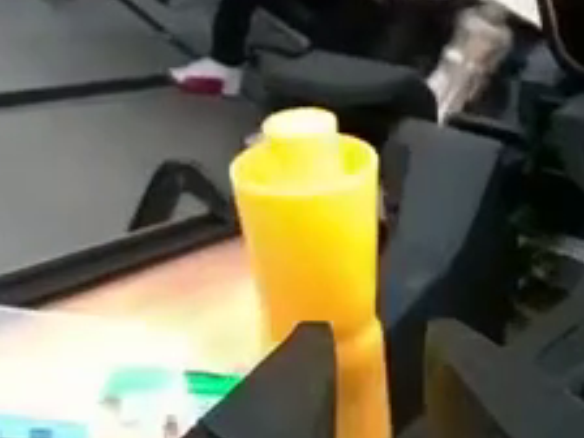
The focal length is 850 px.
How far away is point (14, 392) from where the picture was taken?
0.455 metres

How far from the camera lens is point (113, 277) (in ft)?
1.908

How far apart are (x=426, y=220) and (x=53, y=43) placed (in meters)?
2.903

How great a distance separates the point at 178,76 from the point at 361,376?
117.81 inches

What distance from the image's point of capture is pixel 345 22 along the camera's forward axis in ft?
7.882

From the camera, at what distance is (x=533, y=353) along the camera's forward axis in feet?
0.435

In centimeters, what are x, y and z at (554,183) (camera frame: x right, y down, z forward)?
(5.5, -0.7, 17.9)

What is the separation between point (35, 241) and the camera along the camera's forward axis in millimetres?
2001

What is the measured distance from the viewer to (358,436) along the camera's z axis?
11.7 centimetres

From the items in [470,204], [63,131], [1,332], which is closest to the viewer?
[470,204]

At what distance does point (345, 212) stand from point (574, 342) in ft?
0.174

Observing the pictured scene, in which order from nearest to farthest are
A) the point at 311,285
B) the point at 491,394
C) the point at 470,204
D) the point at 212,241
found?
the point at 491,394, the point at 311,285, the point at 470,204, the point at 212,241

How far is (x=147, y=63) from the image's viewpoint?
3071 millimetres

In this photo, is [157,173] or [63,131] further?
[63,131]

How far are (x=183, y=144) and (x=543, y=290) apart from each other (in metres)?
2.553

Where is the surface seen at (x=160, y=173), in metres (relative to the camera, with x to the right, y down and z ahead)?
(-0.109, -0.038, 0.697)

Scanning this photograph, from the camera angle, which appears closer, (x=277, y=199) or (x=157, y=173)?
(x=277, y=199)

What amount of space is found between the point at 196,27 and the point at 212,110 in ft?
2.167

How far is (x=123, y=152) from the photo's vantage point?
2.501 metres

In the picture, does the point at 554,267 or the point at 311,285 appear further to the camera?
the point at 554,267

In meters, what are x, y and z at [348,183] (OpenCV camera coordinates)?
(0.007, -0.004, 0.101)

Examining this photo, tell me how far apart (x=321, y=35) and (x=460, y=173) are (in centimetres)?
241.9

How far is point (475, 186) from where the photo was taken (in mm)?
164
